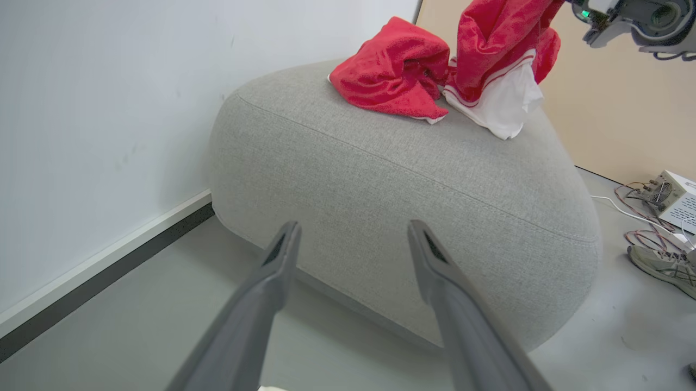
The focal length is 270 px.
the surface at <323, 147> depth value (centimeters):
32.9
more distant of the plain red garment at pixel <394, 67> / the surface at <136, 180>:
surface at <136, 180>
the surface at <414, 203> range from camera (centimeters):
30.4
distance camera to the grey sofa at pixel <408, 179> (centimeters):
30.7
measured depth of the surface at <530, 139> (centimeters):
37.8
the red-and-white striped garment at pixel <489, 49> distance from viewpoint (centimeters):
30.7
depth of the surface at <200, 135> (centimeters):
50.7
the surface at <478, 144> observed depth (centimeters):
33.7
